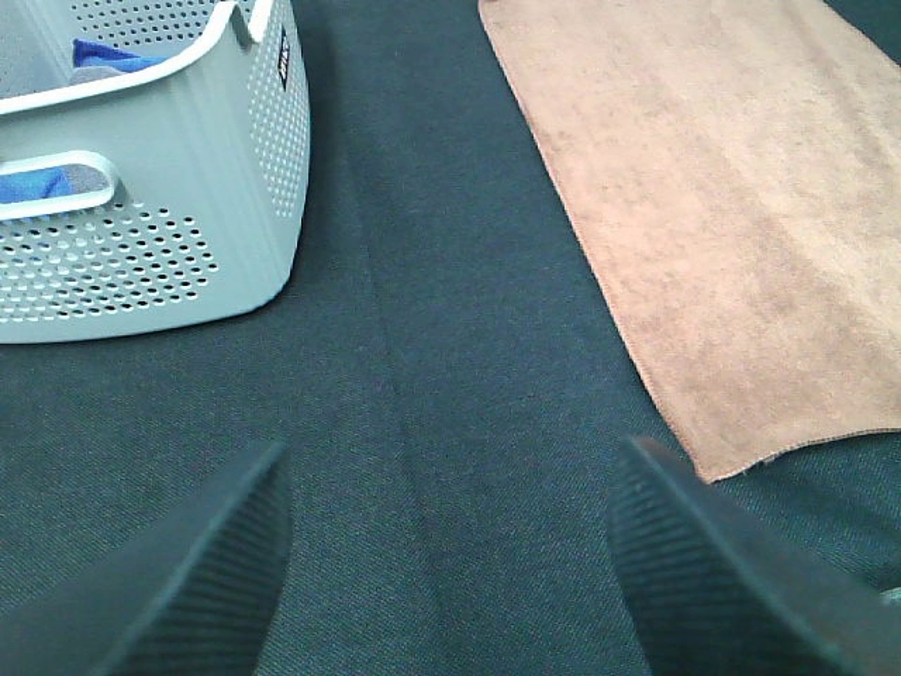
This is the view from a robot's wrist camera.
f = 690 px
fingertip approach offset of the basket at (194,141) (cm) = 27.7
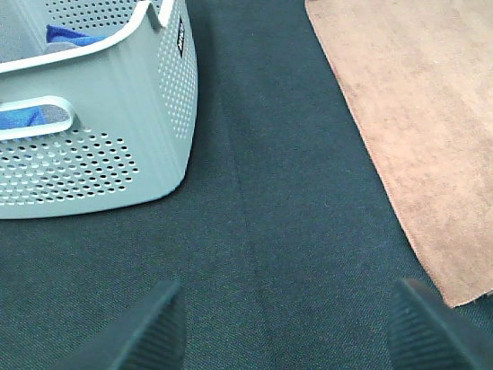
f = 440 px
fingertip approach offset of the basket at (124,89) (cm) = 27.7
